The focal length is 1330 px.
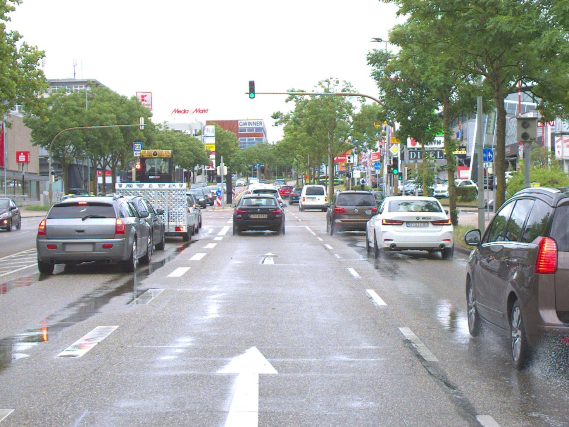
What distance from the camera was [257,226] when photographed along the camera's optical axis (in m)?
46.6

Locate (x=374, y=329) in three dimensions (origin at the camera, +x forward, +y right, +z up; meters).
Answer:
(15.07, 1.02, -1.31)

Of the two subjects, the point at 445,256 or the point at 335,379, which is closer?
the point at 335,379

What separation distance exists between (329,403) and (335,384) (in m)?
1.05

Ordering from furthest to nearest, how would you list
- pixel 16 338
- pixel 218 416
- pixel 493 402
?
pixel 16 338 > pixel 493 402 > pixel 218 416

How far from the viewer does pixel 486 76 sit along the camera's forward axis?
117 feet

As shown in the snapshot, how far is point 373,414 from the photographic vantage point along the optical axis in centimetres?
934

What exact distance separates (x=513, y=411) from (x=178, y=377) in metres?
2.94

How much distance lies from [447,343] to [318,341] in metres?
1.35

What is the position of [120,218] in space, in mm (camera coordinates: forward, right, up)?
(25040, -3085, -88)

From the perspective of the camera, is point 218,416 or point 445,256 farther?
point 445,256

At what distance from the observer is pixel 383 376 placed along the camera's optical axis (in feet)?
37.1

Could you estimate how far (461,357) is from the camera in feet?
41.1

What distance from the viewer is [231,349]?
43.1 ft

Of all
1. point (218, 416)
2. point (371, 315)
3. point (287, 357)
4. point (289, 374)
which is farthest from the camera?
point (371, 315)

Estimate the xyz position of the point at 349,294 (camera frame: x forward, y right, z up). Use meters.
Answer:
(20.05, 0.98, -1.21)

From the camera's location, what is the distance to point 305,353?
509 inches

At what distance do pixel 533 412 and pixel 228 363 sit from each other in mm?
3362

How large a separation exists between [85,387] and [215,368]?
1.47m

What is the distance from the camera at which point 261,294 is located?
19978 millimetres

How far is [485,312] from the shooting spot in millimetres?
14068

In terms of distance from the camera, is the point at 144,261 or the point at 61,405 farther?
the point at 144,261

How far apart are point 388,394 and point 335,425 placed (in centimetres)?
175
